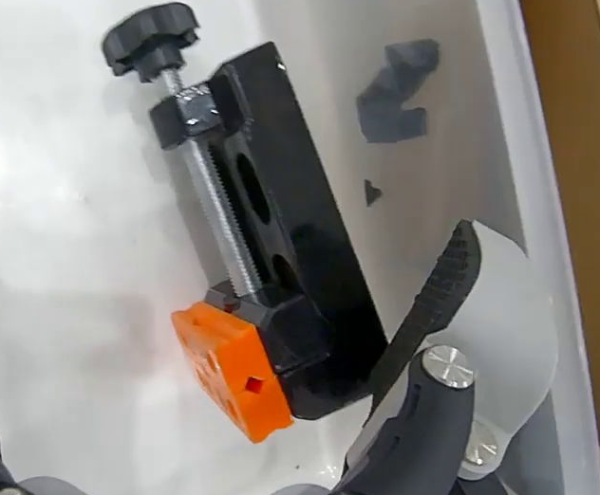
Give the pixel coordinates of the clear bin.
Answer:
(509, 112)

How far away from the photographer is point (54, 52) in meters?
0.15

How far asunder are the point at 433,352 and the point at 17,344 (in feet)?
0.45

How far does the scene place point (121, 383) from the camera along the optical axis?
162 mm

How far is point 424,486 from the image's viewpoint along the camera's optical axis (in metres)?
0.07

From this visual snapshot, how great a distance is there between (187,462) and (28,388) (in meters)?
0.07

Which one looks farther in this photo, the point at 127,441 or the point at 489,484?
the point at 127,441

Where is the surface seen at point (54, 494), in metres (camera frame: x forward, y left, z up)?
(0.059, 0.034, -0.035)

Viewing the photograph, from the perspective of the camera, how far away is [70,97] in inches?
6.02

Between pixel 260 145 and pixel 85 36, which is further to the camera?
pixel 85 36

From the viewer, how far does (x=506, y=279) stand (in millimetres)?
96

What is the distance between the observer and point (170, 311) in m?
0.17

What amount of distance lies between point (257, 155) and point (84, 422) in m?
0.12

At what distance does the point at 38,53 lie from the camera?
14.7cm

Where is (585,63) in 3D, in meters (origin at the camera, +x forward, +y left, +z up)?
(0.193, -0.108, 0.071)

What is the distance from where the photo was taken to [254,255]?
0.463 ft

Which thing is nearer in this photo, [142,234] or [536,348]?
[536,348]

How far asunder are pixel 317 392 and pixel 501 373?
0.178ft
